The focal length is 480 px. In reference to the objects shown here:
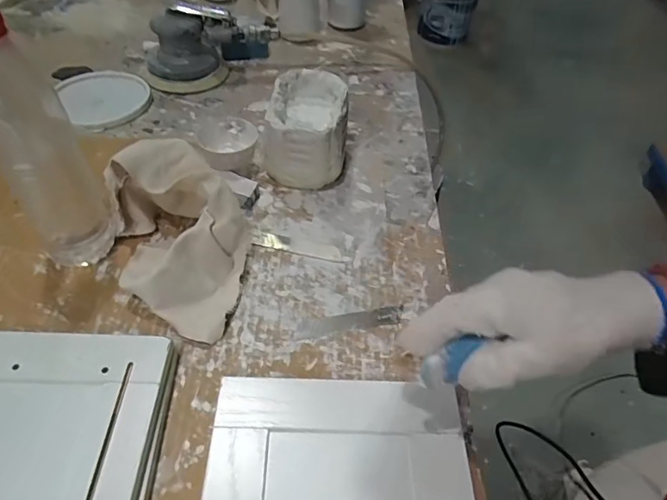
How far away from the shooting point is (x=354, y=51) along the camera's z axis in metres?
0.754

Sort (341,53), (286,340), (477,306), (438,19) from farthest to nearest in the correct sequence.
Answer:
(438,19) > (341,53) > (286,340) > (477,306)

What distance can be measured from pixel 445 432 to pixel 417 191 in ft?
0.920

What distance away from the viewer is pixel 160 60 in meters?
0.661

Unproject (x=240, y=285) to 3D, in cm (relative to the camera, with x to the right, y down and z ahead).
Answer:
(-8.2, 3.2, 42.9)

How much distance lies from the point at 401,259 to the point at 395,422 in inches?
6.64

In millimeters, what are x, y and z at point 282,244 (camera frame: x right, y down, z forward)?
(-50, -5, 475)

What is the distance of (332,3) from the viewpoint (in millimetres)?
804

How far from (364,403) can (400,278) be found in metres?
0.136

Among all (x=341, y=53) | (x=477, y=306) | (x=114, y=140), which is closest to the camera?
(x=477, y=306)

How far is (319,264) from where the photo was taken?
18.16 inches

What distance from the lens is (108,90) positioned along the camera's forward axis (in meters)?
0.645

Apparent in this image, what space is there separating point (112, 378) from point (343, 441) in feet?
0.565

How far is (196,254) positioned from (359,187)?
0.206 meters

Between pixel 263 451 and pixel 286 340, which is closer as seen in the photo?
pixel 263 451

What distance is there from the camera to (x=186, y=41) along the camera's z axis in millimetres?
653

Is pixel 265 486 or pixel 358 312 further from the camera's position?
pixel 358 312

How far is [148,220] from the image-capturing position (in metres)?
0.463

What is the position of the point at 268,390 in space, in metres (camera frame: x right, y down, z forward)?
(-0.048, 0.104, 0.361)

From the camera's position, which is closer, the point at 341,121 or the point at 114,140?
the point at 341,121

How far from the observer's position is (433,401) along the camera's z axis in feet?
1.194

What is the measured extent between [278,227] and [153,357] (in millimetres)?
184

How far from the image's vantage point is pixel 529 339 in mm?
298
